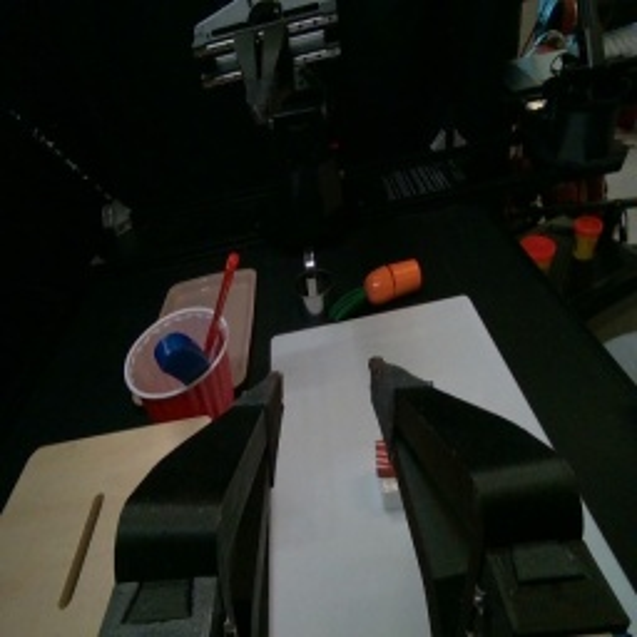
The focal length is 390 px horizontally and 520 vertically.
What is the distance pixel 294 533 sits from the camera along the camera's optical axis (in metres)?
0.357

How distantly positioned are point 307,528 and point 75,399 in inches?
14.45

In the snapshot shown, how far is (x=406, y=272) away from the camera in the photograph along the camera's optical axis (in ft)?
1.785

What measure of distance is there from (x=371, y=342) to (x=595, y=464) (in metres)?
0.251

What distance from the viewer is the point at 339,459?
15.77 inches

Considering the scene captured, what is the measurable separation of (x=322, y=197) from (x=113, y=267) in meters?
0.412

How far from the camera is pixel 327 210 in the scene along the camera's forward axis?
678mm

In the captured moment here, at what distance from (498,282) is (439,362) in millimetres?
156

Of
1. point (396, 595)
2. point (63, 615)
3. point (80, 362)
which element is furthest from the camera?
point (80, 362)

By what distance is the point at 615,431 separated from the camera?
37.5 centimetres

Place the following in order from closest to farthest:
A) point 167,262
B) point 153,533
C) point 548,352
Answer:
point 153,533 → point 548,352 → point 167,262

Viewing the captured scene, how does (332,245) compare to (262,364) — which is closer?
(262,364)

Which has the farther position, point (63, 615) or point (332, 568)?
point (332, 568)

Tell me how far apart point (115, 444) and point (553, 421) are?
407 millimetres

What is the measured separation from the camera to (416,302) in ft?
1.783

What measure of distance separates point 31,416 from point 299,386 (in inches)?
14.48

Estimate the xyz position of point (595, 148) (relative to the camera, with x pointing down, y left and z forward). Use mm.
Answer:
(-228, -484, 676)

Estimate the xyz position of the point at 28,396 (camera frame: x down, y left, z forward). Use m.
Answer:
(0.080, 0.410, 0.544)

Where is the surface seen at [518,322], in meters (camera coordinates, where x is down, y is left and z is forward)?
(0.001, -0.251, 0.489)

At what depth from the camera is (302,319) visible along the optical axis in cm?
55.6

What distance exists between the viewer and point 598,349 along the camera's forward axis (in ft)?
1.453

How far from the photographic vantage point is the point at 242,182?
2.905 ft

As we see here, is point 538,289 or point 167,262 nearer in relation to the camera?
point 538,289
